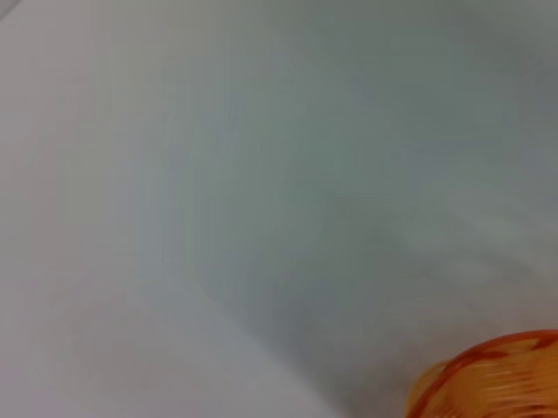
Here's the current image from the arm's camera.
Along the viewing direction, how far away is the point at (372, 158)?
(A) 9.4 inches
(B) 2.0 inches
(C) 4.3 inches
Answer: A
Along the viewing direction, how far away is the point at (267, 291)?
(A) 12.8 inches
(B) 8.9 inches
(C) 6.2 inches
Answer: B
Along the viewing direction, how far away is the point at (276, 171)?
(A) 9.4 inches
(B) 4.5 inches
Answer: A
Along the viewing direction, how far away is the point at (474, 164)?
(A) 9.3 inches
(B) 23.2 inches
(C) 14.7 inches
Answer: A
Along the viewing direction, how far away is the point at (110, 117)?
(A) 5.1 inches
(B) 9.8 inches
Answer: B
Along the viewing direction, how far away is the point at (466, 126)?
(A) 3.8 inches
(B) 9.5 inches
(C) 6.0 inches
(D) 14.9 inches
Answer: B
